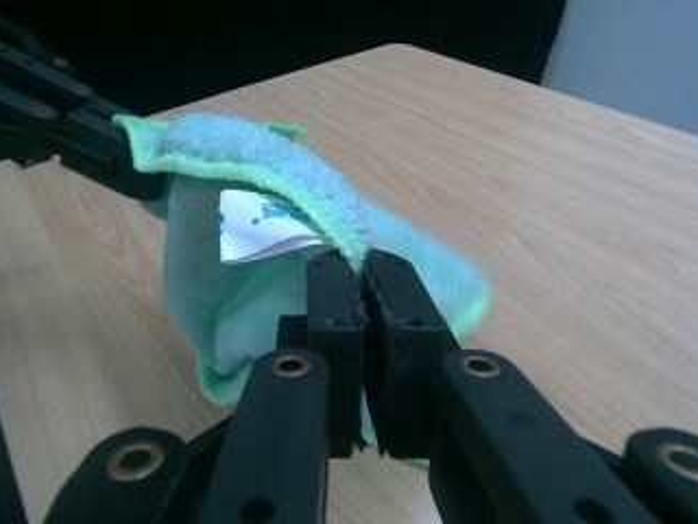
Q1. Between the surface at <474, 36> and the surface at <155, 143>, how far is it?
[A] 387 centimeters [B] 248 centimeters [C] 160 centimeters
A1. [C]

Q2. Depth ordering question: the surface at <474, 36> in front of the surface at <254, 300> relative to the camera?
[A] Yes [B] No
A2. [B]

Q3. The surface at <155, 143> or the surface at <470, 372>: which one is farther away from the camera?
[A] the surface at <155, 143> [B] the surface at <470, 372>
A3. [A]

Q4. Can you tell if the surface at <245, 341> is closer to the camera than the surface at <57, 400>?
[A] Yes [B] No
A4. [A]

Q5. If I drew a straight line from the surface at <470, 372> to the surface at <350, 140>, how long would it be?
[A] 11 centimeters [B] 22 centimeters [C] 6 centimeters [D] 42 centimeters
A5. [D]

Q6. how far away is the surface at <350, 140> from the camera in this shot
[A] 47 centimeters [B] 31 centimeters
A6. [A]

